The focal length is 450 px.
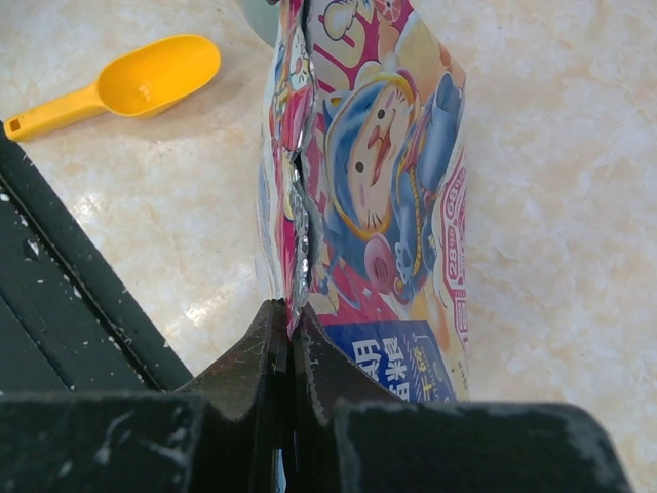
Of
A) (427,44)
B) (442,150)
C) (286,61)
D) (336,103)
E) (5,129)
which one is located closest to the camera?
(286,61)

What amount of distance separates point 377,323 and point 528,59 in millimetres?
386

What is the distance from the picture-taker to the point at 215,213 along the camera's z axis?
1.428ft

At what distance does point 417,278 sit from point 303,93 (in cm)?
16.3

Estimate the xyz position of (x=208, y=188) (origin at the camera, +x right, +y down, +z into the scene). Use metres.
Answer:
(-0.120, -0.058, 0.438)

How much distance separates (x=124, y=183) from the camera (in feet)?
1.433

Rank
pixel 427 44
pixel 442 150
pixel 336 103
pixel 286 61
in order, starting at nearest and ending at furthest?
pixel 286 61, pixel 336 103, pixel 427 44, pixel 442 150

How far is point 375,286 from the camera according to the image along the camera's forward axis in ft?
0.698

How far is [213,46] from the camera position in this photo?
1.308ft

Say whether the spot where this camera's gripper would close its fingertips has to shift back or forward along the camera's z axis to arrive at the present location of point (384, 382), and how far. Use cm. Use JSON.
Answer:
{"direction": "forward", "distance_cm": 3.8}

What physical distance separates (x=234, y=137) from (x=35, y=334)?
0.277 m

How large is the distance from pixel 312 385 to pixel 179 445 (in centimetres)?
4.9

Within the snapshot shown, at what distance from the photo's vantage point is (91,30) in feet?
1.487

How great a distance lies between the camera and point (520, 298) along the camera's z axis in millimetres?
433

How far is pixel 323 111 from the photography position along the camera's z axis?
170 millimetres

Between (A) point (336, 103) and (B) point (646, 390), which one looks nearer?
(A) point (336, 103)

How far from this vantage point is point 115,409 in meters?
0.032

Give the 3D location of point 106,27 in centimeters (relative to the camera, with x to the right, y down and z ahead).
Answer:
(-23.5, -23.2, 45.4)

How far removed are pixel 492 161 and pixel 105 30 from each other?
42.3 cm

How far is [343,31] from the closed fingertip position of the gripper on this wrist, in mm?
108

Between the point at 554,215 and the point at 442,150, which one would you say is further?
the point at 554,215

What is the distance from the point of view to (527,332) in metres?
0.429

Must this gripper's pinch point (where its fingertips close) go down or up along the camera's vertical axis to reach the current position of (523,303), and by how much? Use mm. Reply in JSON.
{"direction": "down", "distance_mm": 33}

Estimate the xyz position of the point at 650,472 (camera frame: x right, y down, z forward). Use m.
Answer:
(0.293, 0.207, 0.418)

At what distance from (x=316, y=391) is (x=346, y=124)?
5.26 inches

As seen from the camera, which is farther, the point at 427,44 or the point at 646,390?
the point at 646,390

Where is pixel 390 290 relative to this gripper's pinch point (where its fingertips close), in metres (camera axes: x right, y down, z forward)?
(0.045, 0.001, 0.081)
